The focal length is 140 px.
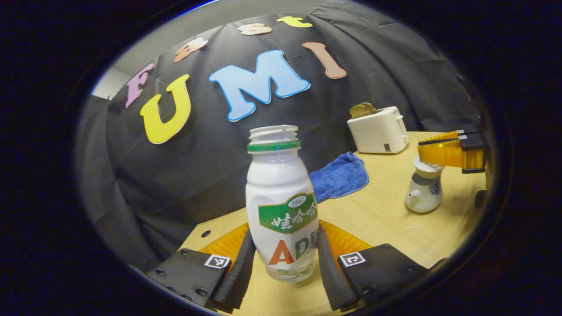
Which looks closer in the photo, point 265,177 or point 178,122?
point 265,177

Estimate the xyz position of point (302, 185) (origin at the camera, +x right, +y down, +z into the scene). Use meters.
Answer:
(0.015, 0.019, 0.093)

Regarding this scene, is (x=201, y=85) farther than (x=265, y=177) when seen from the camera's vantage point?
Yes

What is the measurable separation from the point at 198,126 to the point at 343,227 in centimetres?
64.4

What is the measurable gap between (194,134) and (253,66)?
0.437 meters

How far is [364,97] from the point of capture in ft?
1.893

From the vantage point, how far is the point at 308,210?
0.093 metres

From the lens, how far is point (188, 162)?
53.2cm

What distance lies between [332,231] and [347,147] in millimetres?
584

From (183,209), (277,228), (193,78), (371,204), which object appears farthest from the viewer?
(183,209)

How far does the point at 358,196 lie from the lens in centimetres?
31.2

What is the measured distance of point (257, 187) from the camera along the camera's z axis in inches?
3.57

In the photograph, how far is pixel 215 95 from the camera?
0.500 meters

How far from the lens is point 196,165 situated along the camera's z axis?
53.9 centimetres

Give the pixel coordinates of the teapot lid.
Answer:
(428,166)

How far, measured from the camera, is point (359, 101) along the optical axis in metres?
0.577

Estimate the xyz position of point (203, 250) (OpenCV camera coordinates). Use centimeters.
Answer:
(-5.8, 7.6, 7.2)

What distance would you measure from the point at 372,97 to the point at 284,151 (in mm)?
809
